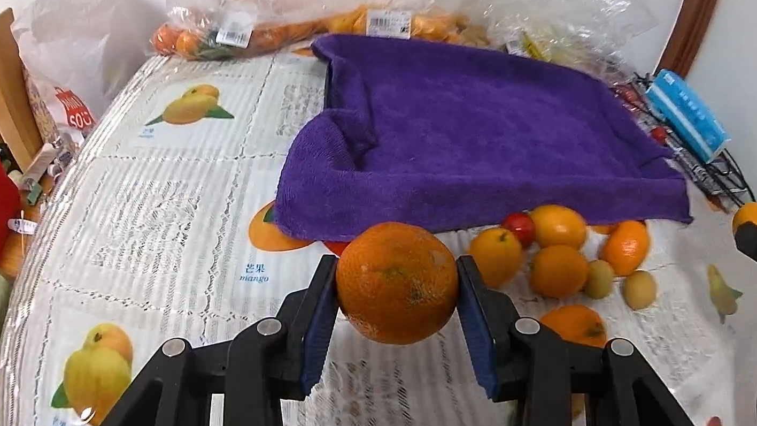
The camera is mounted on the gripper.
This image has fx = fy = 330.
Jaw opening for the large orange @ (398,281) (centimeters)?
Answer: About 3.8cm.
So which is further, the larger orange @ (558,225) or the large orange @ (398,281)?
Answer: The larger orange.
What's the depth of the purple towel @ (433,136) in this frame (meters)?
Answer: About 0.266m.
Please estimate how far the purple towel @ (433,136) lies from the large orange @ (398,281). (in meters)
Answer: About 0.186m.
